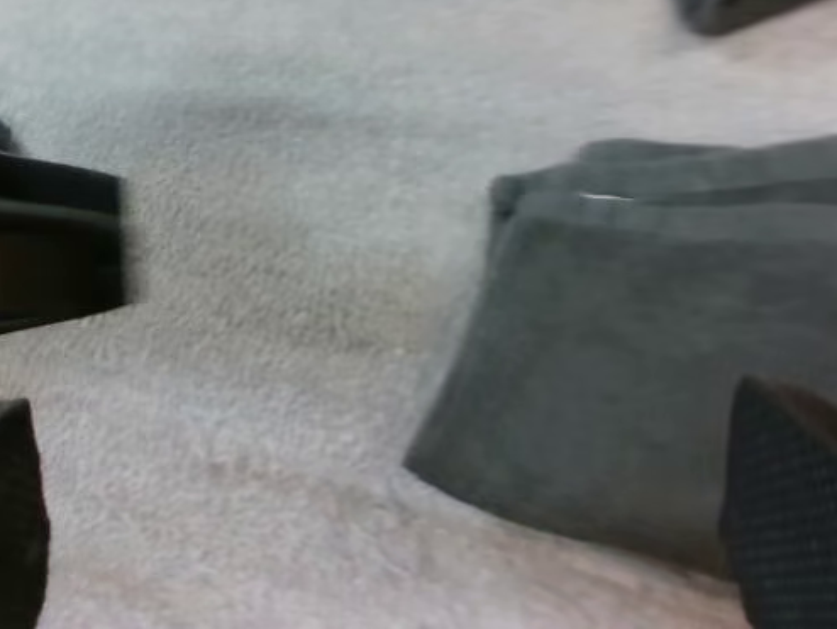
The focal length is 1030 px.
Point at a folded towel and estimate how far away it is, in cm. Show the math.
Location: (646, 326)
Endpoints: (597, 542), (705, 147)
Apparent span = √((705 − 597)² + (542 − 147)²) = 409 px
Real span ≈ 15.7 cm
Distance from the camera = focal length × real span / apparent span = 1030 × 15.7 / 409 = 39.5 cm
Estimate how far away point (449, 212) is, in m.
0.441
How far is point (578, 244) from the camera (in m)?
0.411
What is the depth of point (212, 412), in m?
0.453
